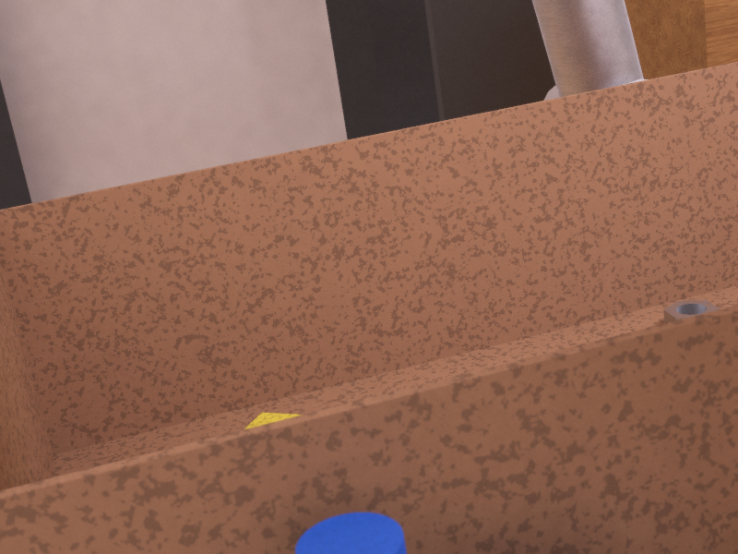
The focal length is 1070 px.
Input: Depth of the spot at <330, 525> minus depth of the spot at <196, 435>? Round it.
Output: -40cm.
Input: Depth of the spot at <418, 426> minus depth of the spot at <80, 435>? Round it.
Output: -39cm.
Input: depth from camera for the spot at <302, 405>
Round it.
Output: 72cm.
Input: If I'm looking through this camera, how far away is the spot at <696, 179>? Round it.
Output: 78cm.
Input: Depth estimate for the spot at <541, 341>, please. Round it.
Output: 77cm.
